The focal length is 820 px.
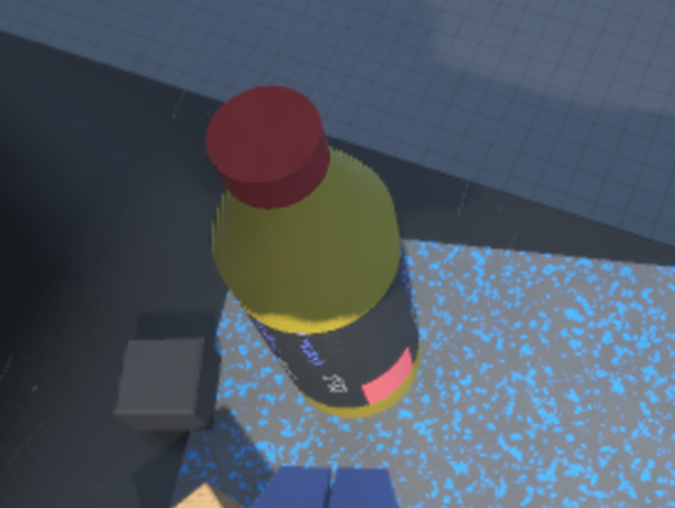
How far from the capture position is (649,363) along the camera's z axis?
1.096 feet

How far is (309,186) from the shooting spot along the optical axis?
21.4cm

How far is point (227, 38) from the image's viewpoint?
1383mm

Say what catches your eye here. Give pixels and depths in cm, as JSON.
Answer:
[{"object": "block", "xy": [168, 383], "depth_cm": 33.6}, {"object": "bottle", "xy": [314, 255], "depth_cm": 23.1}]

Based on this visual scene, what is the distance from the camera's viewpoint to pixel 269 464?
342 millimetres

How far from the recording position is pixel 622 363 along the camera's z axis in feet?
1.103

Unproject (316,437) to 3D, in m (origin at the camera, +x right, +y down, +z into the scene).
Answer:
(-0.009, 0.077, 0.344)

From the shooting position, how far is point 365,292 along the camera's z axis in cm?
24.7

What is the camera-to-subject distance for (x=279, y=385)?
1.171ft

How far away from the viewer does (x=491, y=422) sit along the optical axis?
0.334 meters
